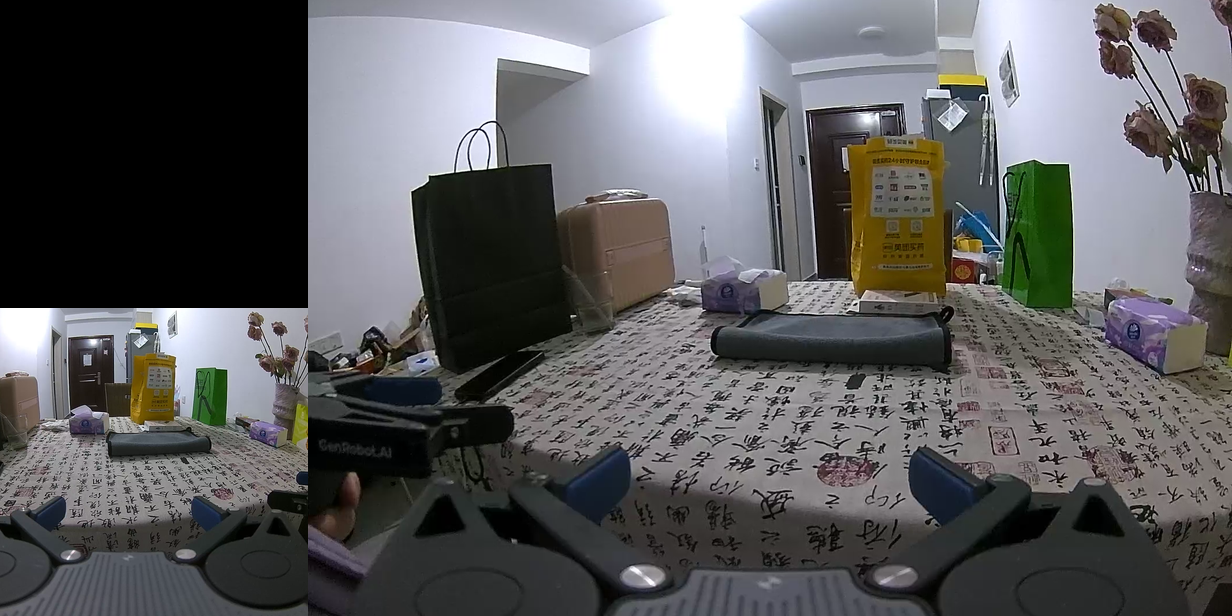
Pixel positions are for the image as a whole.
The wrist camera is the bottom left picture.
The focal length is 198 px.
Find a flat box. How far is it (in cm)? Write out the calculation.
Pixel: (163, 426)
Edges: (143, 426), (182, 426)
Size in the image = 182 - 143 = 39 px
Physical size: about 15.1 cm
Depth = focal length * physical size / size in the image = 198 * 15.1 / 39 = 76.7 cm
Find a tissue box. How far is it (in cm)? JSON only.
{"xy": [89, 424], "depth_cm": 68.8}
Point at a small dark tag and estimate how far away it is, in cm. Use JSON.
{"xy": [183, 460], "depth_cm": 48.1}
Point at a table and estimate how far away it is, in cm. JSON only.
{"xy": [104, 484], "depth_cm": 37.1}
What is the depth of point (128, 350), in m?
3.123
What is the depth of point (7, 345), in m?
2.112
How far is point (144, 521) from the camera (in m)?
0.271
